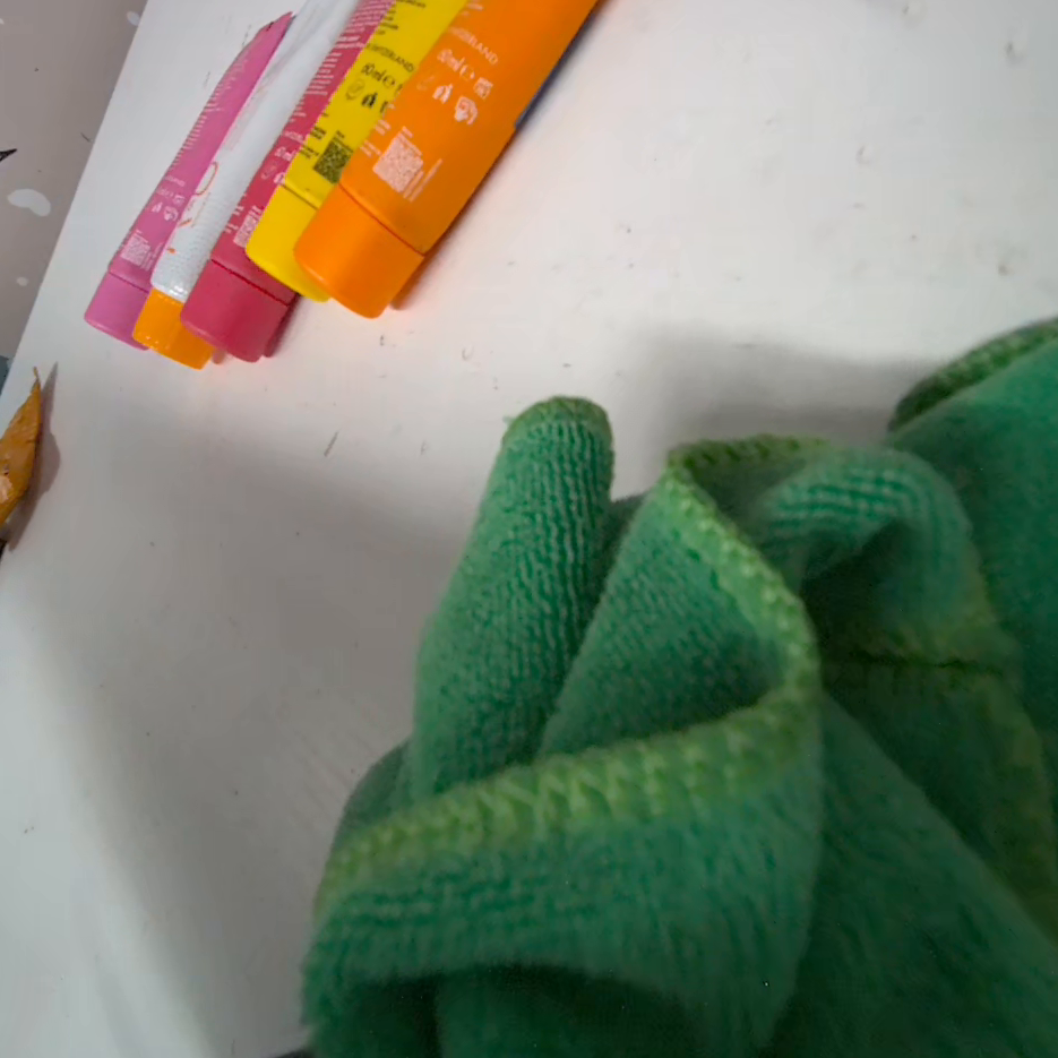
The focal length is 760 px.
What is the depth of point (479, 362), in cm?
15.7
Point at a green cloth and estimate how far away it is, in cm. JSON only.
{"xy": [1037, 750], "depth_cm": 6.3}
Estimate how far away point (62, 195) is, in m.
0.596
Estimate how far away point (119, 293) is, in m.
0.285
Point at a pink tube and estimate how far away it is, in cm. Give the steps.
Location: (115, 307)
Edges: (110, 335), (240, 51)
Size in the image = sqrt((240 - 110)**2 + (335 - 51)**2) = 312 px
True size ~ 11.3 cm
Depth = focal length * true size / size in the image = 760 * 11.3 / 312 = 27.5 cm
